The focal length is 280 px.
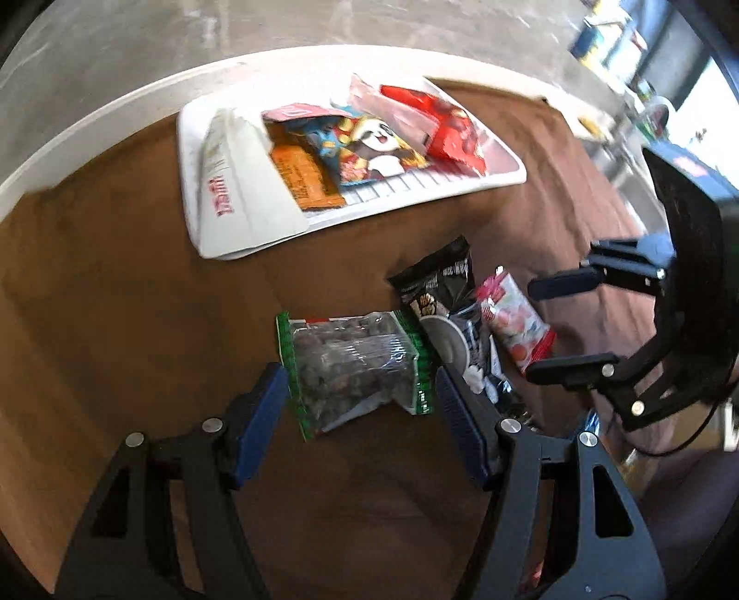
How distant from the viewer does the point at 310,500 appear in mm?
139

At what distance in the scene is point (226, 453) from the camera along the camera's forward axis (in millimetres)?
64

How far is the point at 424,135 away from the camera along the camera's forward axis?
9.82 inches

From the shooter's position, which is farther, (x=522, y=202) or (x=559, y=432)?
(x=522, y=202)

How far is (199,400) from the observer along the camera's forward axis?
155mm

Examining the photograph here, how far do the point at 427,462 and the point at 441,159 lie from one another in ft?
0.869

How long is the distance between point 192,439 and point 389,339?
0.126 meters

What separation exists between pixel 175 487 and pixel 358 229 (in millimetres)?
235

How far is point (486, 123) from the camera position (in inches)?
13.87

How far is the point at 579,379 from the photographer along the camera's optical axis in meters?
0.124

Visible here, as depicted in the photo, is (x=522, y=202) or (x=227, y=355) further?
(x=522, y=202)

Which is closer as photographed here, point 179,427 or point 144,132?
point 179,427

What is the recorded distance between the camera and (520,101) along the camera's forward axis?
1.420ft

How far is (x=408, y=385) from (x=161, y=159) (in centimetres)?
33.2

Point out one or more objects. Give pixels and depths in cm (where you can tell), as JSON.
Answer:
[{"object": "white pouch", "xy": [240, 185]}, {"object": "black packet", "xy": [444, 296], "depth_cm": 17.6}, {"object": "brown cloth", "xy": [139, 277], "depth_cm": 18.2}]

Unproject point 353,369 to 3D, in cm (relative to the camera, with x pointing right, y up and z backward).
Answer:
(-0.5, -4.0, -15.6)

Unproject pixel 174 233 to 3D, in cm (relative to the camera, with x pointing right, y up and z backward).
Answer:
(-16.1, 5.5, -20.2)

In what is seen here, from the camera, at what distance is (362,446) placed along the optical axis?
0.157 meters
